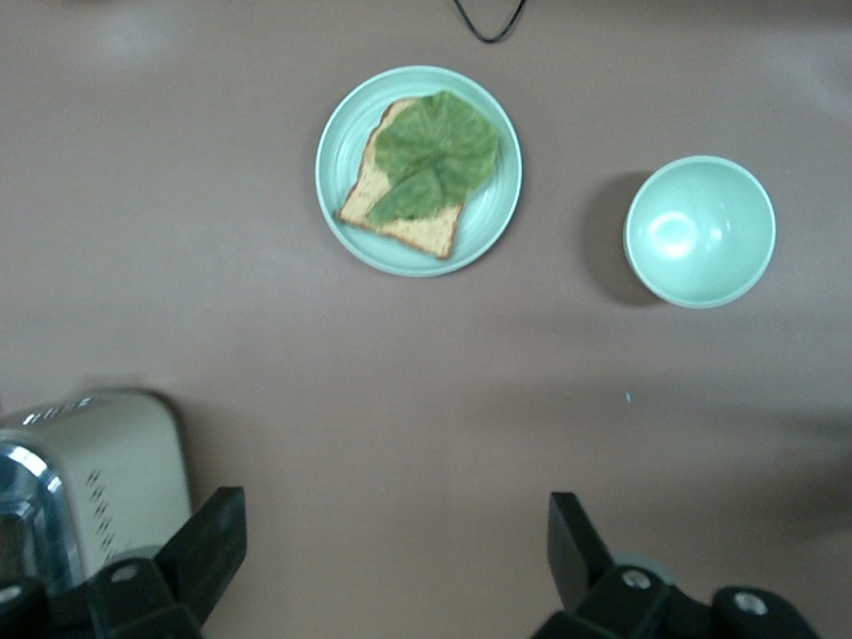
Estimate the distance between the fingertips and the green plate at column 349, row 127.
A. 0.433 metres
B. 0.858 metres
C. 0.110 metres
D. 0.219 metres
A
